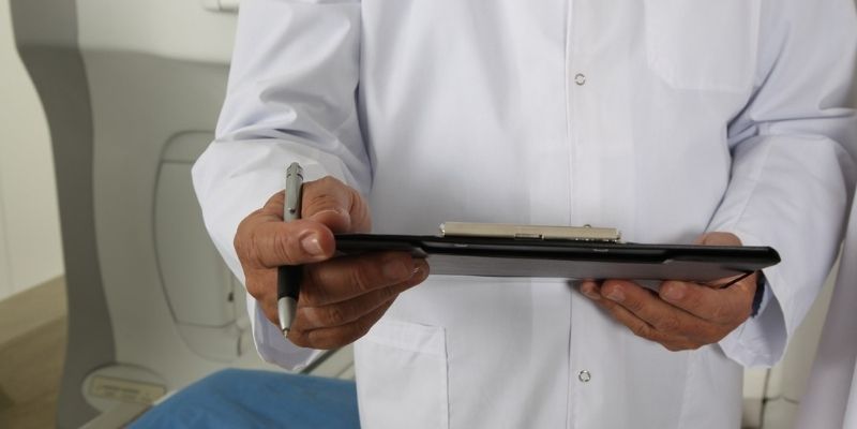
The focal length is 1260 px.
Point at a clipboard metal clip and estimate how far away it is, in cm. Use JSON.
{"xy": [530, 231], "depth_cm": 90.6}
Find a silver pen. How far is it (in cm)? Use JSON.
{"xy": [289, 271], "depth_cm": 86.4}
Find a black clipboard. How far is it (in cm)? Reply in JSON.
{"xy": [565, 256], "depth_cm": 87.0}
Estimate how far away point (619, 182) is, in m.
1.125
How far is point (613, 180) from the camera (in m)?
1.122
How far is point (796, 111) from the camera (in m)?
1.209
